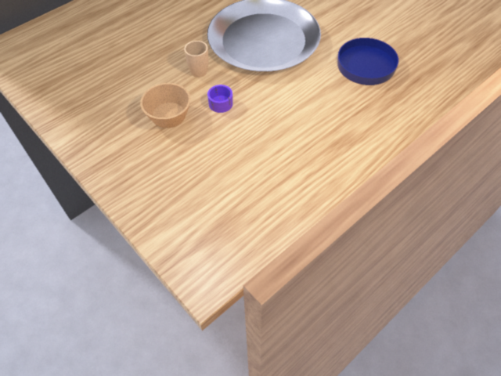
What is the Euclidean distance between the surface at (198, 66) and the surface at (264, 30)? around 21.7 cm
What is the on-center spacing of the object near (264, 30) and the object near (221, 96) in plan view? around 22.0 cm
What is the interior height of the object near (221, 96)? around 2.7 cm
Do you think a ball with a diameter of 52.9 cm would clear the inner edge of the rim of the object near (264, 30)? nope
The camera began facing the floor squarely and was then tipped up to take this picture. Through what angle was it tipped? around 34 deg
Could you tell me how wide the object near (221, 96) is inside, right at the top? around 4.3 cm
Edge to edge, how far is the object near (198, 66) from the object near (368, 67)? around 28.1 cm
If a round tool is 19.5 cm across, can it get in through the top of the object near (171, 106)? nope
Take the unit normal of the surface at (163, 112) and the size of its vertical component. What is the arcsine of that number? around 90 deg
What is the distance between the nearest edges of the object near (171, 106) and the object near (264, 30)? around 12.7 cm
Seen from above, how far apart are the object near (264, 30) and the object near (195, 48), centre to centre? around 17.7 cm
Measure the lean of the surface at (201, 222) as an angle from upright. around 90 deg
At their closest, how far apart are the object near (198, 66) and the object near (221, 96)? around 6.0 cm
